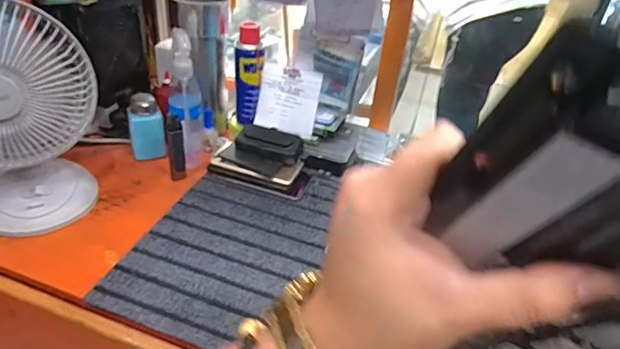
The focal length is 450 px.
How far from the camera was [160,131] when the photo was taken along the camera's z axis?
737 mm

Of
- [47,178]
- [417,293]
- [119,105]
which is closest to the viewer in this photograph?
[417,293]

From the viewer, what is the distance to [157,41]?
0.835 m

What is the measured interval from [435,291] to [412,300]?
1.1 cm

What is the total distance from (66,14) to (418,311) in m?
0.704

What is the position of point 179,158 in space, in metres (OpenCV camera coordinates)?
(-0.206, -0.026, 0.708)

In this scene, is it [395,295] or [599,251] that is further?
[395,295]

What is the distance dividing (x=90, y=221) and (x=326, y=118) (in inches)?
15.21

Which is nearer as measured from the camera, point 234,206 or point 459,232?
point 459,232

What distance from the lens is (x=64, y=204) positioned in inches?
24.65

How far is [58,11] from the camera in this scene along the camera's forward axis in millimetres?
670

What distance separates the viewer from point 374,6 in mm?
677

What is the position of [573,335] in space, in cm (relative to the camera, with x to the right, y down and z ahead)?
(13.8, 8.5, 23.8)

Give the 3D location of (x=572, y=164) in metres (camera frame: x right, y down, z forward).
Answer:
(0.084, -0.003, 0.146)

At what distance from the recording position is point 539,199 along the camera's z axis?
167 mm

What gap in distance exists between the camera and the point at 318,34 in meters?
0.711

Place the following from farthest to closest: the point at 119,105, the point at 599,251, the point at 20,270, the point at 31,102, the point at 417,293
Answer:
1. the point at 119,105
2. the point at 20,270
3. the point at 31,102
4. the point at 417,293
5. the point at 599,251

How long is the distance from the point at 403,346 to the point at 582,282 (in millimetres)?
83

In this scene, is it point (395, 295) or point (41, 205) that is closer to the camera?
point (395, 295)

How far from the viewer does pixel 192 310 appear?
0.517 meters

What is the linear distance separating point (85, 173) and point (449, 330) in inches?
24.27

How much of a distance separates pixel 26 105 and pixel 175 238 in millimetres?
238

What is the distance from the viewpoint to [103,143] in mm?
789
